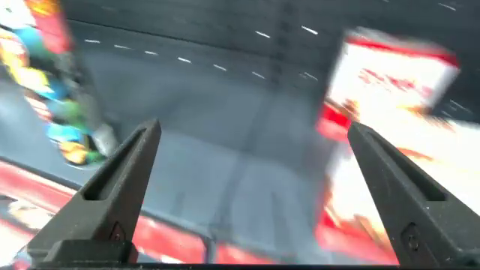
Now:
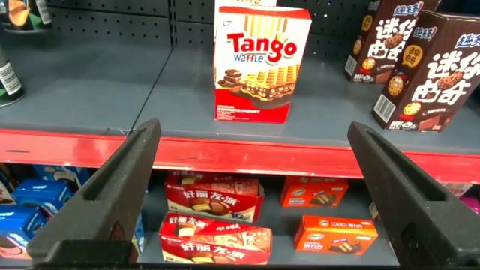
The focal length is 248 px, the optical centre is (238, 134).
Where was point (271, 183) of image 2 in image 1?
hidden
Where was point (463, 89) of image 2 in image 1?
out of view
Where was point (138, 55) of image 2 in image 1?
[235, 99]
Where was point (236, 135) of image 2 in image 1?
out of view
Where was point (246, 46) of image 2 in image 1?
hidden
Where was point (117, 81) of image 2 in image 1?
[210, 140]
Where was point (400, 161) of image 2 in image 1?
on the gripper
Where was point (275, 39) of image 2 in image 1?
hidden
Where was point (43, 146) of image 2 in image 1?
hidden
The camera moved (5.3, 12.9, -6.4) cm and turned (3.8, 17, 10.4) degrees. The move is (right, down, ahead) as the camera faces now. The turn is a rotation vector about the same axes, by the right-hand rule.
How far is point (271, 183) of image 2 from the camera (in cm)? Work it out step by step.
Match in image 1: hidden, so can't triangulate
Depth by eye ≈ 73.3 cm
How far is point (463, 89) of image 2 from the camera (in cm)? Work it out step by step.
Match in image 1: out of view, so can't triangulate
Depth by eye ≈ 31.4 cm
